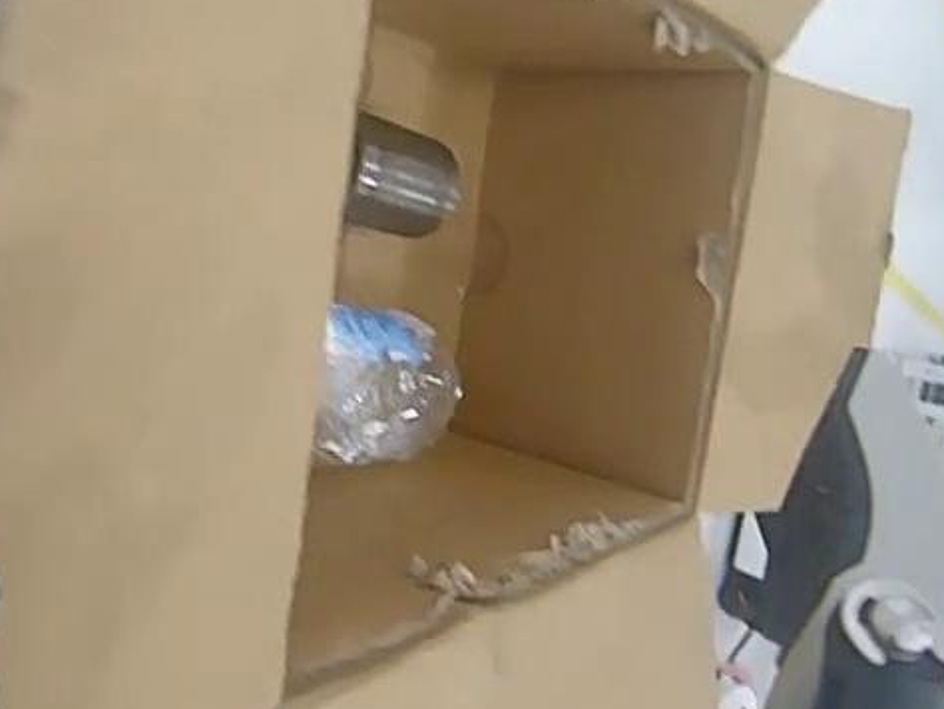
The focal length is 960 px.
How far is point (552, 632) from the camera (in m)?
0.361
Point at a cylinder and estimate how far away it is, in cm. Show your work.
Location: (407, 178)
Edges: (393, 236), (413, 133)
Size in the image = sqrt((413 - 393)**2 + (236 - 133)**2) = 105 px
Real size ~ 4.9 cm
Distance = focal length * real size / size in the image = 960 * 4.9 / 105 = 44.8 cm
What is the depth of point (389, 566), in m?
0.367
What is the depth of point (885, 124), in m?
0.536
